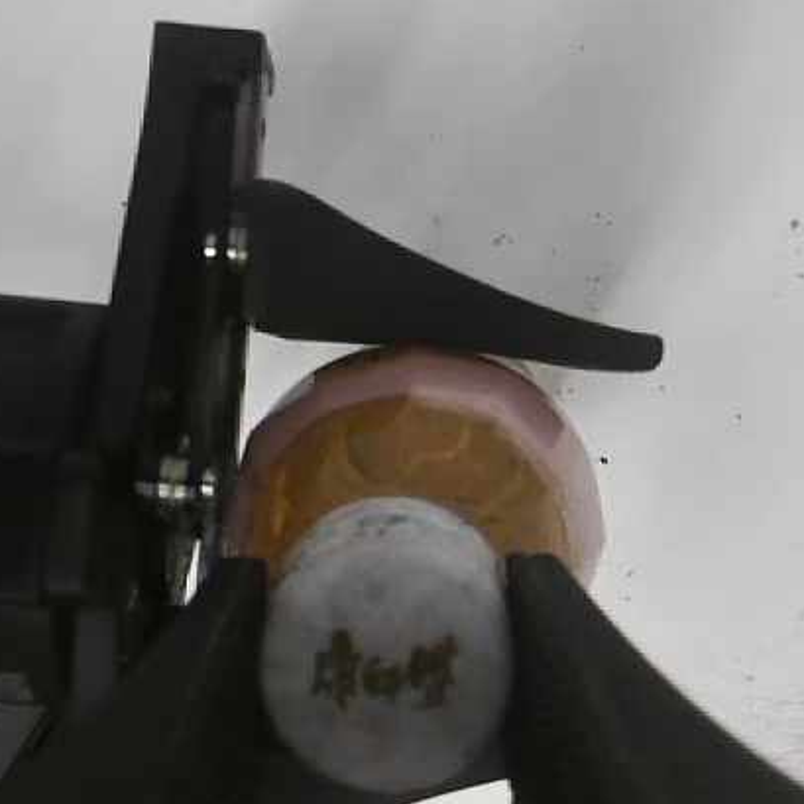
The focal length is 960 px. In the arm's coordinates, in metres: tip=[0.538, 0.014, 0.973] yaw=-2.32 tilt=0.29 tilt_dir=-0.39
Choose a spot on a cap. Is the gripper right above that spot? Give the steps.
Cap: pixel (382, 643)
Spot straight below the gripper: (390, 629)
Offset right in the picture ≈ 0.001 m
Offset up in the picture ≈ 0.006 m
Picture right, in the arm's axes = (cos(yaw), sin(yaw)) = (cos(-2.32), sin(-2.32)) = (-0.681, -0.732)
Picture up, in the arm's axes = (-sin(yaw), cos(yaw)) = (0.732, -0.681)
Move = offset right × picture right + offset up × picture up = 0.001 × (-0.681, -0.732) + 0.006 × (0.732, -0.681) = (0.004, -0.005) m
New position = tip + move = (0.538, 0.014) + (0.004, -0.005) = (0.542, 0.009) m
Distance to move = √(0.004² + (-0.005)²) = 0.006 m
Lined up (within 0.02 m)? 0.006 < 0.02, so yes
